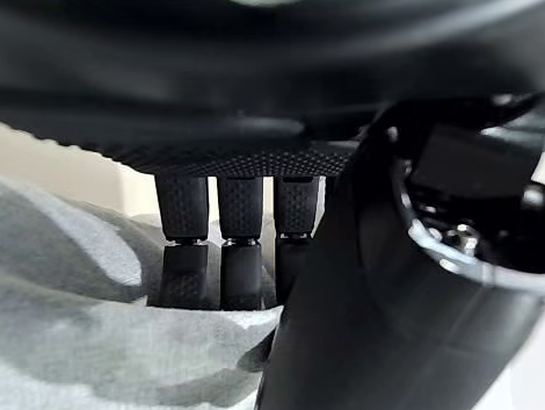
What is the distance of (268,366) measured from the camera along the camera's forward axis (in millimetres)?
88

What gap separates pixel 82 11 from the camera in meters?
0.05

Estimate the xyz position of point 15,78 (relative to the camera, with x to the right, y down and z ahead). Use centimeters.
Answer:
(-3.9, -1.9, 5.5)

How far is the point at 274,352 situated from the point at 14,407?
7.5cm

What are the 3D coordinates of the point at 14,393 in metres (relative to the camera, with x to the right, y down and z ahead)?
(-0.072, 0.053, 0.098)

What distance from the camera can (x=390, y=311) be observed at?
5.9 centimetres

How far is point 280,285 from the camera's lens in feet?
0.41

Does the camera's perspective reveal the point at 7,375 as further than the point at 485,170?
Yes

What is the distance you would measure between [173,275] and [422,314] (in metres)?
0.08

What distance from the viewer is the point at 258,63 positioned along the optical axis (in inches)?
2.02

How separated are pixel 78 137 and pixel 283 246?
0.08 metres

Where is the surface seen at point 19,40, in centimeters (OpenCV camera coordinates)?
(-3.5, -2.3, 5.0)

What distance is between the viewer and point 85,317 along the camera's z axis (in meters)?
0.11

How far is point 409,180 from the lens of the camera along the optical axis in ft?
0.20

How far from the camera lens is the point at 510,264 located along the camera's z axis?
0.06m

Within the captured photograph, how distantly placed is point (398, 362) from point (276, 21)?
58 mm

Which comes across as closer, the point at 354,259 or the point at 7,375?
the point at 354,259

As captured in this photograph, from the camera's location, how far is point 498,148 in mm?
58

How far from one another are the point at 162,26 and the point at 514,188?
0.203 ft

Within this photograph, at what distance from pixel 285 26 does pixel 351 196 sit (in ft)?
0.10

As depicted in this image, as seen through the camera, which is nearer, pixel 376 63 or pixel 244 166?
pixel 376 63
